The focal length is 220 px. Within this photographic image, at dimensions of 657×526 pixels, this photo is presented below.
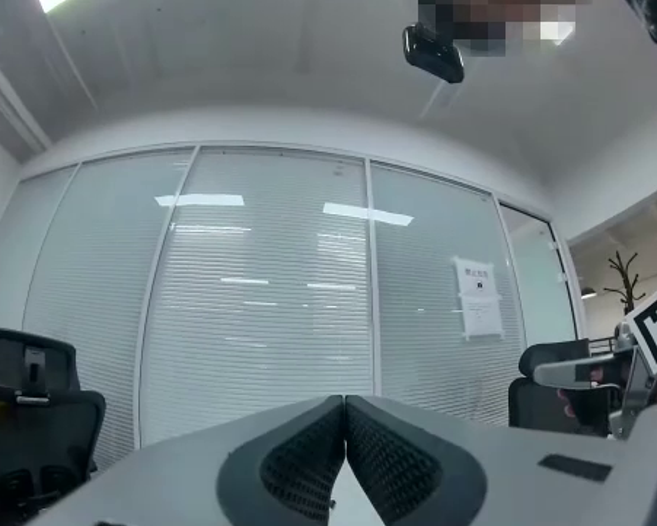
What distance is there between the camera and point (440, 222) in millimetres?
1280

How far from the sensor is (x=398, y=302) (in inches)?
40.71

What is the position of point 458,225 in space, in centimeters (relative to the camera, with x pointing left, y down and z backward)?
(-83.6, -26.4, -129.9)

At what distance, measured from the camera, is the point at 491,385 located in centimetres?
91.8

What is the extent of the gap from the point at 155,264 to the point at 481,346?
1764 millimetres

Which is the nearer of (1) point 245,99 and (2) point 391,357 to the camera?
(2) point 391,357

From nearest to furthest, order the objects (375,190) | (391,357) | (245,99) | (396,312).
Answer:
(391,357) → (396,312) → (375,190) → (245,99)

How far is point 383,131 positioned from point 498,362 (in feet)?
5.76

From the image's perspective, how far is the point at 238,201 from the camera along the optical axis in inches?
44.79

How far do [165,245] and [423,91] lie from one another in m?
2.59

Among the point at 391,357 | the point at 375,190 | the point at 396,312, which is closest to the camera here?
the point at 391,357

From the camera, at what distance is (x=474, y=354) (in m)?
0.98

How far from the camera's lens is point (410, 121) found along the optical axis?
1.66 metres

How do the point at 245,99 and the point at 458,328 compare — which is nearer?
the point at 458,328

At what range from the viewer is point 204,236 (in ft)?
3.40

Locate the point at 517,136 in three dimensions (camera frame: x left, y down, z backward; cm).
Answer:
(-214.3, -155.5, -190.1)

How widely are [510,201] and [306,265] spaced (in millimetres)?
1802

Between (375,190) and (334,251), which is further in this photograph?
(375,190)

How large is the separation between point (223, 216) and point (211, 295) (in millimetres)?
416

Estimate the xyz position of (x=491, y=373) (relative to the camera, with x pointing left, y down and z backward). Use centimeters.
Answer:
(-91.3, 60.2, -94.6)

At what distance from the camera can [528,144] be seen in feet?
6.36

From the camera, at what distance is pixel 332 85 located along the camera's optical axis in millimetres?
1718

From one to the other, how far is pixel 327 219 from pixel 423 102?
1.75 m
